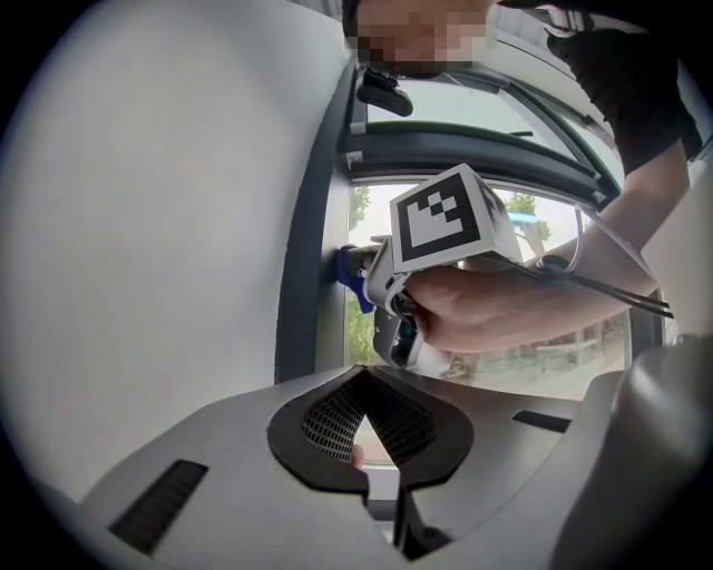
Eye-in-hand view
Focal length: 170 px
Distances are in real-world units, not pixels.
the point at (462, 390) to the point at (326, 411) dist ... 0.065 m.
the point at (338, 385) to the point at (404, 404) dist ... 0.035 m.
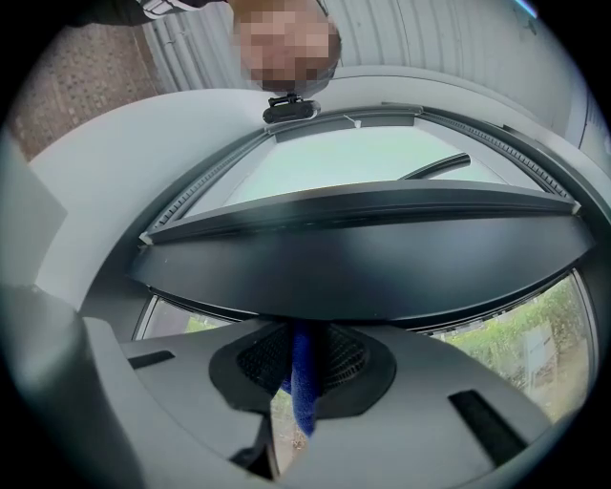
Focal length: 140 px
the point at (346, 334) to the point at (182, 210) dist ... 0.374 m.
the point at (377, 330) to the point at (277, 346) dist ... 0.062 m.
